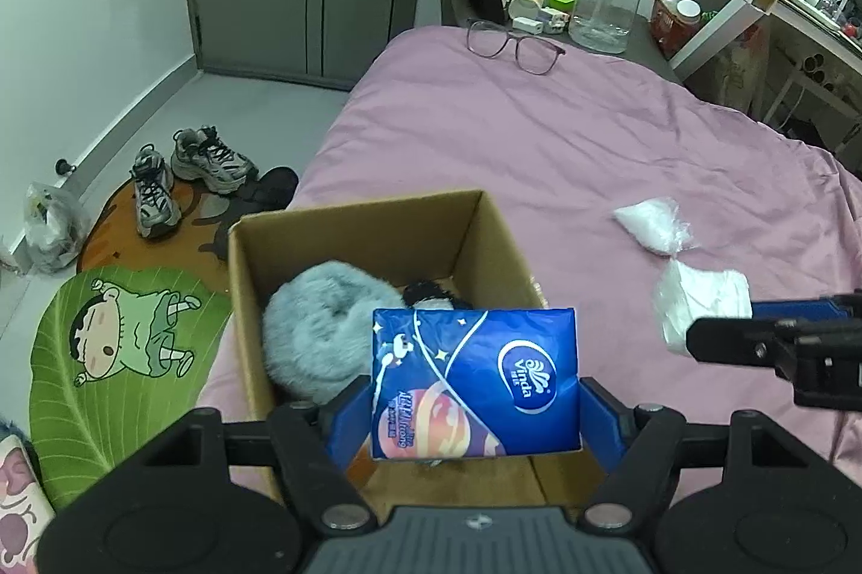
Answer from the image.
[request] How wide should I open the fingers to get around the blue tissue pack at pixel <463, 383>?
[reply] 65 mm
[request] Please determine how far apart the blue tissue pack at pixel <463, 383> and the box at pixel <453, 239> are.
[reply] 177 mm
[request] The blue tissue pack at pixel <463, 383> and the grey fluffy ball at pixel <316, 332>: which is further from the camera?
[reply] the grey fluffy ball
